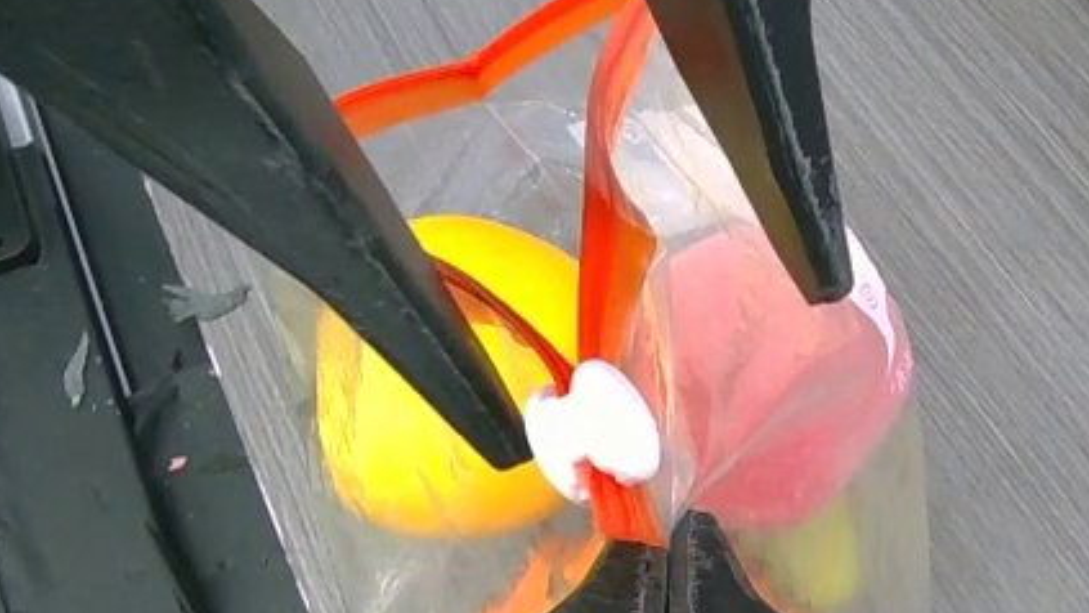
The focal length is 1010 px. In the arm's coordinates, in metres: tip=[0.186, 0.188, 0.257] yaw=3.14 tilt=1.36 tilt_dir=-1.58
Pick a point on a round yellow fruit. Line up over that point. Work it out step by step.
Round yellow fruit: pixel (364, 400)
Spot straight below the gripper: (672, 535)
Error right in the image: about -0.075 m
Error up in the image: about 0.063 m
Image right, in the arm's axes = (cos(yaw), sin(yaw)) = (cos(3.14), sin(3.14)) = (-1.000, 0.002)
Image up, in the arm's axes = (-sin(yaw), cos(yaw)) = (-0.002, -1.000)
Move = error right * image right + error up * image up = -0.075 * (-1.000, 0.002) + 0.063 * (-0.002, -1.000) = (0.075, -0.063) m
New position = tip + move = (0.186, 0.188) + (0.075, -0.063) = (0.261, 0.125) m
Length of the move = sqrt(0.075^2 + (-0.063)^2) = 0.098 m
Lined up to begin with (within 0.02 m)? 0.098 >= 0.02, so no
